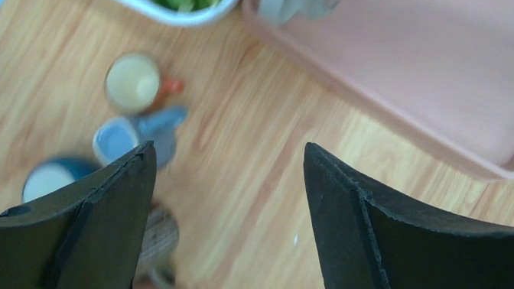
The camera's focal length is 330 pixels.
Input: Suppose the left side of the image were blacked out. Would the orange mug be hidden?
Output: yes
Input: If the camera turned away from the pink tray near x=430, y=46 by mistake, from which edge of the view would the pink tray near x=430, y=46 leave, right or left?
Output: right
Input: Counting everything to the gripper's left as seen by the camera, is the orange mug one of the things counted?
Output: yes
